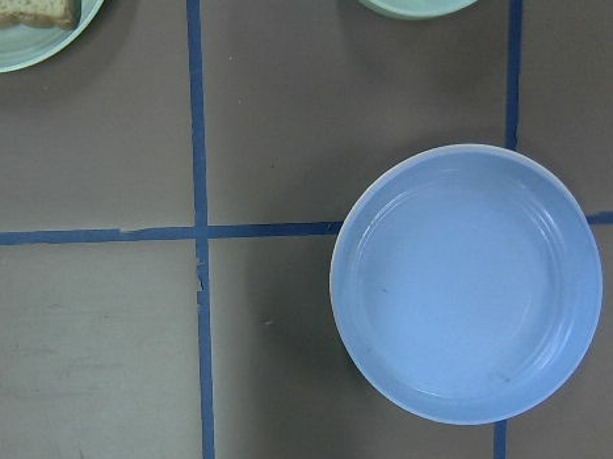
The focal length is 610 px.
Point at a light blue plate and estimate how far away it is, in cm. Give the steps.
Pixel: (467, 285)
Opposite edges: (405, 162), (528, 408)
Size in pixels = √((528 - 405)² + (408 - 162)²) = 275 px
Physical size ≈ 20.9 cm
Depth = focal length × physical size / size in pixels = 610 × 20.9 / 275 = 46.4 cm
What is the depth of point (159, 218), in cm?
47.4
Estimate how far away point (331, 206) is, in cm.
47.3
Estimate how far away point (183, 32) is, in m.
0.456
